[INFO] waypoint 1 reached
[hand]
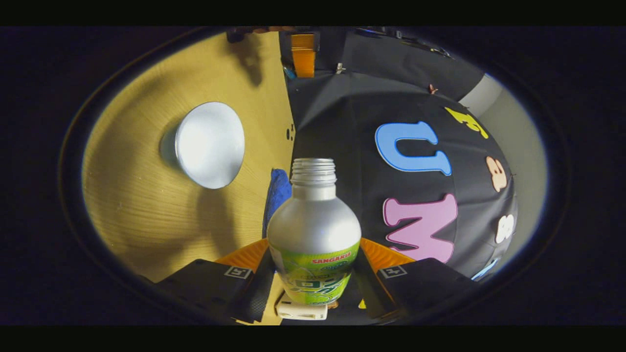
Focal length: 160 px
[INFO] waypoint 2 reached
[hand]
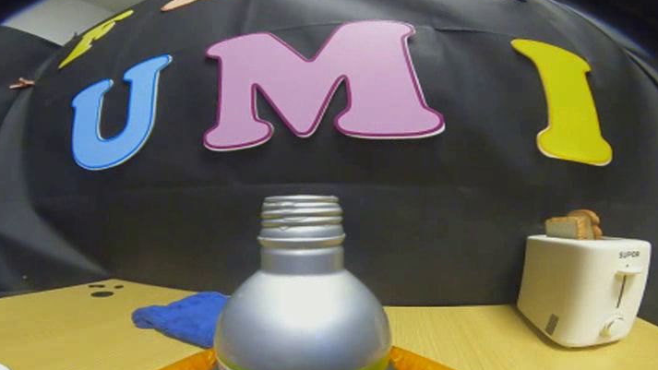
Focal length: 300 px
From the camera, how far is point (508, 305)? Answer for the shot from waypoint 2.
In camera coordinates, point (508, 305) has a depth of 39.7 cm.
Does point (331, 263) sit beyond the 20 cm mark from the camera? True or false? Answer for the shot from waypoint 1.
False
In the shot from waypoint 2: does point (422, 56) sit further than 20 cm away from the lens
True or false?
True
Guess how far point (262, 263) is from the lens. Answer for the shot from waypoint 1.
Looking through the camera, point (262, 263) is about 8.9 cm away.
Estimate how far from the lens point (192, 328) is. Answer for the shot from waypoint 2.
Looking through the camera, point (192, 328) is about 29.1 cm away.
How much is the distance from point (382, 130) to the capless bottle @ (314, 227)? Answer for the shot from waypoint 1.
A string stretched from point (382, 130) to the capless bottle @ (314, 227) would measure 57.3 cm.
